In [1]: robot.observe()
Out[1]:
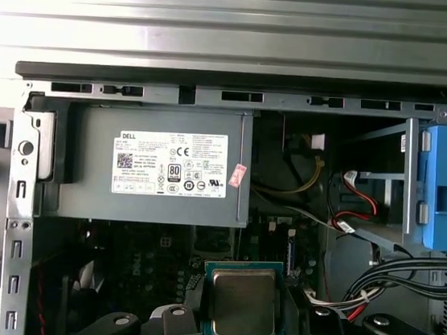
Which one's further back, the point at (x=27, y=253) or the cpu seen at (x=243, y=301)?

The point at (x=27, y=253) is the more distant one.

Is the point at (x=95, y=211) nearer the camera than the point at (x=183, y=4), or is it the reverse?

The point at (x=95, y=211), by the look of it.

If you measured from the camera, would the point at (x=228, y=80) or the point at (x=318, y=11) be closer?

The nearer one is the point at (x=228, y=80).

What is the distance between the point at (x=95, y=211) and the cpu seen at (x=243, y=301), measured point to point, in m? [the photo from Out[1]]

It comes to 0.121 metres.

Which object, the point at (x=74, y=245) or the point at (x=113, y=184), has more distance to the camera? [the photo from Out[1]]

Looks like the point at (x=74, y=245).

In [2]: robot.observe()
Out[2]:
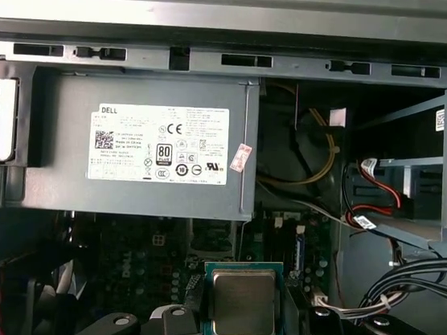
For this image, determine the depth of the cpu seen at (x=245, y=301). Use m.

About 0.151 metres.

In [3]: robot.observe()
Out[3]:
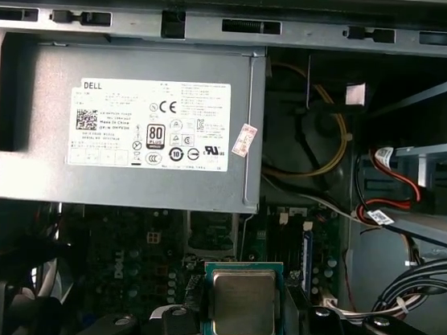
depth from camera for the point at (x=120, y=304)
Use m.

The camera is 0.292 metres from the point at (x=120, y=304).

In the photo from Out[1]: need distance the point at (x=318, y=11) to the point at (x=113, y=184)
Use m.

Just about 0.318 metres.

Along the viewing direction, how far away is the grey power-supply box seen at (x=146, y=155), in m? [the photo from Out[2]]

0.178 metres.

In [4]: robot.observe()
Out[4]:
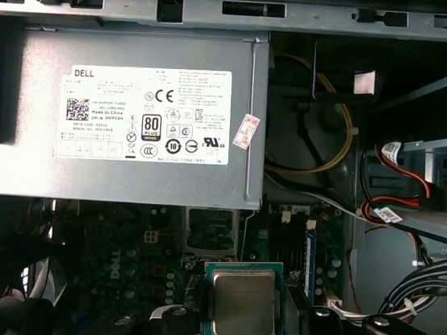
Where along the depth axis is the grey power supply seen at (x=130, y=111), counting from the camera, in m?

It's roughly 0.144 metres from the lens.

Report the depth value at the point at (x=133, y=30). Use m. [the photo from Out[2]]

The camera is 0.164 metres from the point at (x=133, y=30).

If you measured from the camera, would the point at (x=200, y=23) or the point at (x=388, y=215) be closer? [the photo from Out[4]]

Going with the point at (x=200, y=23).

